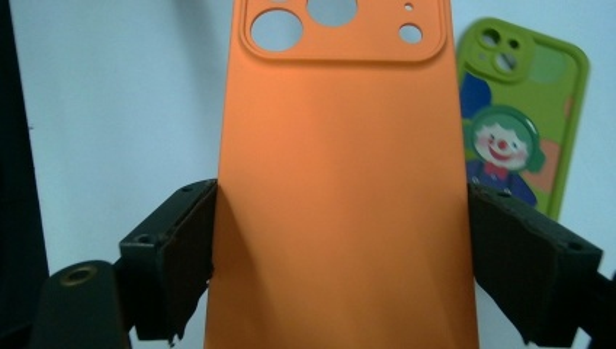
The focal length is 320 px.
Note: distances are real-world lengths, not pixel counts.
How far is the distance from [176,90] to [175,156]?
0.135ft

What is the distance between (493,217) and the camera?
7.2 centimetres

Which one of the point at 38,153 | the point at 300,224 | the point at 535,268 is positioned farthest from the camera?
the point at 38,153

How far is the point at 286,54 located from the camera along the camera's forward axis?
0.090 meters

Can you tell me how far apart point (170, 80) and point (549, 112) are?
223 mm

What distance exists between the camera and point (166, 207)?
7.1 cm

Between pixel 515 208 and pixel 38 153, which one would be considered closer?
pixel 515 208

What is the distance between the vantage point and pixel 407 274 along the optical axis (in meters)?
0.077

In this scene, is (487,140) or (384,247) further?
(487,140)

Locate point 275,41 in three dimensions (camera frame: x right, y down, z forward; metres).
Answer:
(-0.021, -0.084, 0.198)

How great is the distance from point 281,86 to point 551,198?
0.530 ft

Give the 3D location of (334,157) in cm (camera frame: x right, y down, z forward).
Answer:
(0.7, -0.4, 8.4)

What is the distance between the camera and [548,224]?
64 millimetres

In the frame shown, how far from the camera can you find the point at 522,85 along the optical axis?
7.19 inches

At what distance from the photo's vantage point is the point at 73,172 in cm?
17.6

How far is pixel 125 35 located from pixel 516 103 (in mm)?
240

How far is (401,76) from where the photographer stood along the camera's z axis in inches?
3.48

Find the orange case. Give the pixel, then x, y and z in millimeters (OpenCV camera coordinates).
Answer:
(342,182), at (9, 2, 83)
